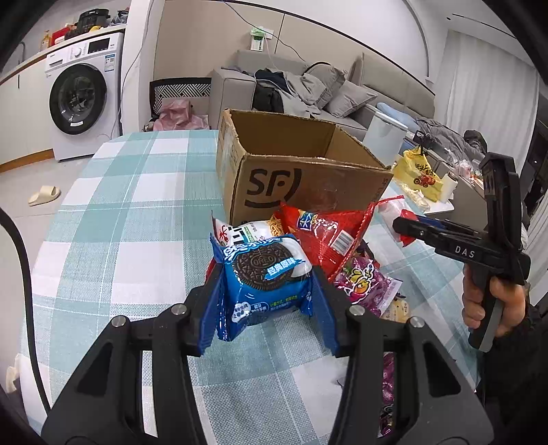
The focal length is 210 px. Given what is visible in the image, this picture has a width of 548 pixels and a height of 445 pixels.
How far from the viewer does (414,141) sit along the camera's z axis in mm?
1071

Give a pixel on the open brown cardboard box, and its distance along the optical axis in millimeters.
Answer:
(291,170), 208 millimeters

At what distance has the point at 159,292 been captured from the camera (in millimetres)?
175

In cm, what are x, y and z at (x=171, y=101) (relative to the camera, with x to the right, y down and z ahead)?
(-92.5, -108.6, 165.5)

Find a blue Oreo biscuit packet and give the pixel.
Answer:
(265, 279)

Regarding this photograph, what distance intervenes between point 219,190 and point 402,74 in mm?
3304

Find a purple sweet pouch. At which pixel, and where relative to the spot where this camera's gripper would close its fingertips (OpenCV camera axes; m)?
(364,284), offset (0.092, 0.031, 0.047)

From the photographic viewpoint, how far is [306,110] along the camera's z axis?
1.396 m

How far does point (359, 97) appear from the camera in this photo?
1588mm

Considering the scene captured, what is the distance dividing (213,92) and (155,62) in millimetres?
844

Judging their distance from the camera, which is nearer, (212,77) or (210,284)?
(210,284)

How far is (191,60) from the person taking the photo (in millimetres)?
1554

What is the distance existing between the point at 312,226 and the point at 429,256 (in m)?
0.284

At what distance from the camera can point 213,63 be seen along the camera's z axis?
1.650 m

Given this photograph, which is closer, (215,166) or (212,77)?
(215,166)

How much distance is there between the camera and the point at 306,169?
211 millimetres

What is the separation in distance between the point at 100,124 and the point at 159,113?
686 mm

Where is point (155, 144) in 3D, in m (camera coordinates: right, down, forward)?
(-0.249, -0.154, 0.400)

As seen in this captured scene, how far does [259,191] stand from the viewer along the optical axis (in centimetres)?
21.7

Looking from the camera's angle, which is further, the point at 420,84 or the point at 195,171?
the point at 420,84

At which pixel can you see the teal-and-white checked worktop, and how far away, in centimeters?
[136, 219], 23.6 centimeters

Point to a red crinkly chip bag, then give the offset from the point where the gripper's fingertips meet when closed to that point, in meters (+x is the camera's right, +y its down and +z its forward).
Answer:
(328, 233), offset (0.052, -0.019, 0.046)
